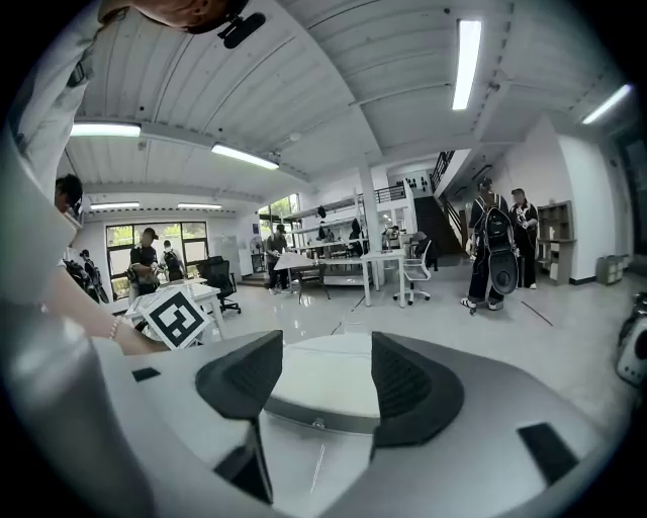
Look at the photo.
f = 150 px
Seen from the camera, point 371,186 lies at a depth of 296 cm.
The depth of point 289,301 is 277 cm.
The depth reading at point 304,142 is 231 cm.
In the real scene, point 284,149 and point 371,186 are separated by 187 cm, point to point.
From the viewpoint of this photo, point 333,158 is 295 cm away.
